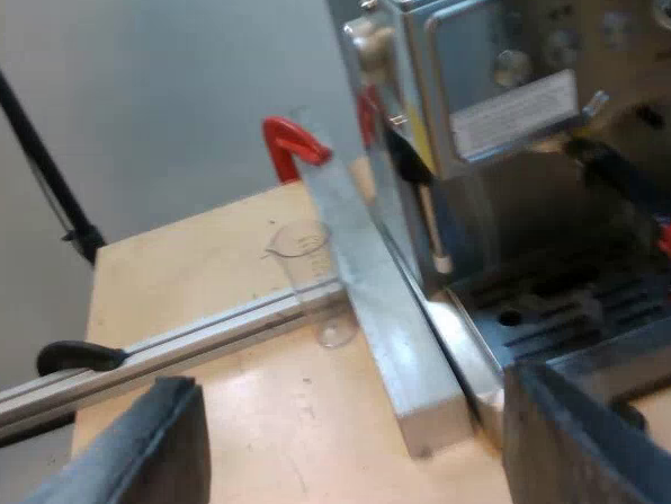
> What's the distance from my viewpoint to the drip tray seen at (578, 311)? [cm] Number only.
50.5
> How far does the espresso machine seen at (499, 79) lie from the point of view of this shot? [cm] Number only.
35.5
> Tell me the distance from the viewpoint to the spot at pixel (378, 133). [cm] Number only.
50.5
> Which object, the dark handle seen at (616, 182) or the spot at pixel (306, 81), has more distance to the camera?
spot at pixel (306, 81)
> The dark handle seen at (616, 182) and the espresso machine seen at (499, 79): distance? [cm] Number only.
9.2
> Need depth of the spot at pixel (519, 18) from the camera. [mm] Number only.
339
